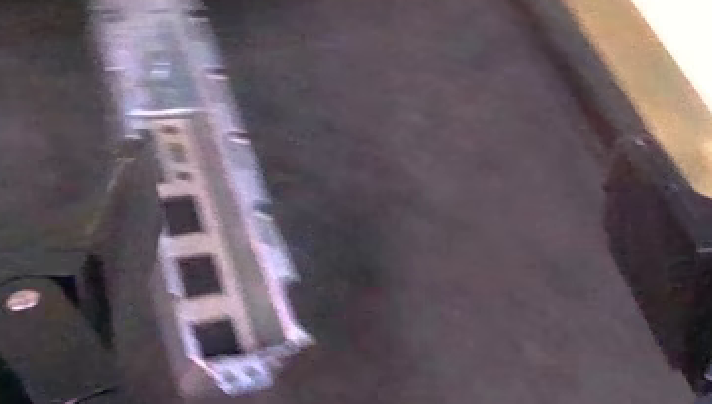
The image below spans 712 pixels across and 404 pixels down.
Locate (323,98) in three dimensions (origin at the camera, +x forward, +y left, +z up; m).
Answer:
(0.317, 0.012, 0.039)

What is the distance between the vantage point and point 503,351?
297 millimetres

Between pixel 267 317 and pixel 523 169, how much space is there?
13.1cm

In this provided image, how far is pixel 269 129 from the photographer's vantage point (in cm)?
30.1

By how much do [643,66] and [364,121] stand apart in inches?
5.87

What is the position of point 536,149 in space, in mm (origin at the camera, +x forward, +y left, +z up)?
(345, -72, 21)

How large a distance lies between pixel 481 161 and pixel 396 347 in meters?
0.087

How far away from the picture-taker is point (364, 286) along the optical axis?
0.939 ft

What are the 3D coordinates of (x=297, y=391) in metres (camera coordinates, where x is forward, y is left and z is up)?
(0.263, 0.018, -0.056)

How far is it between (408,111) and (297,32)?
0.052 meters

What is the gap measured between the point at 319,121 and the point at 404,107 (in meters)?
0.038

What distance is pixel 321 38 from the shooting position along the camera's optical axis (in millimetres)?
330

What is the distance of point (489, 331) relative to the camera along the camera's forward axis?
29.9 centimetres

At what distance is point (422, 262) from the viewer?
0.983 feet

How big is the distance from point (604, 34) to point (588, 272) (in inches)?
4.88

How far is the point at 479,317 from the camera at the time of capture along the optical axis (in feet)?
0.980

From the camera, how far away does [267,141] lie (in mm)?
298

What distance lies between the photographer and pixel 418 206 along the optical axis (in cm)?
30.9
